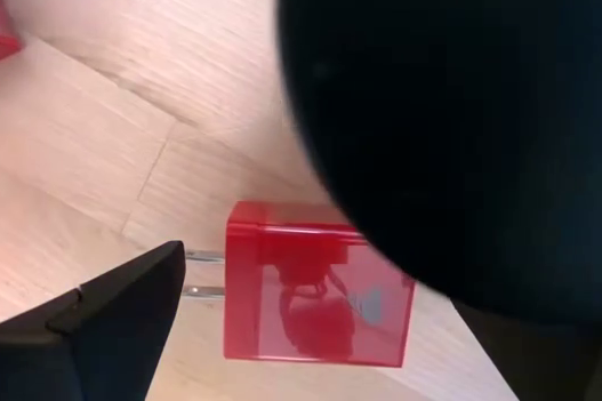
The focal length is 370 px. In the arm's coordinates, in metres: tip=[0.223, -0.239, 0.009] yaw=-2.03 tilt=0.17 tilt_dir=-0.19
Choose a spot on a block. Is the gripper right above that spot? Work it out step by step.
Block: at (315, 304)
Where the gripper would land: (315, 257)
Gap right in the image: about 0.000 m
Gap up in the image: about -0.014 m
Image right, in the arm's axes = (cos(yaw), sin(yaw)) = (cos(-2.03), sin(-2.03)) = (-0.443, -0.896)
Image up, in the arm's axes = (-sin(yaw), cos(yaw)) = (0.896, -0.443)
Move = gap right * image right + gap up * image up = 0.000 * (-0.443, -0.896) + (-0.014) * (0.896, -0.443) = (-0.013, 0.006) m
New position = tip + move = (0.223, -0.239) + (-0.013, 0.006) = (0.210, -0.233) m
Length of the move = sqrt((-0.013)^2 + 0.006^2) = 0.014 m
Lined up (within 0.02 m)? 0.014 < 0.02, so yes
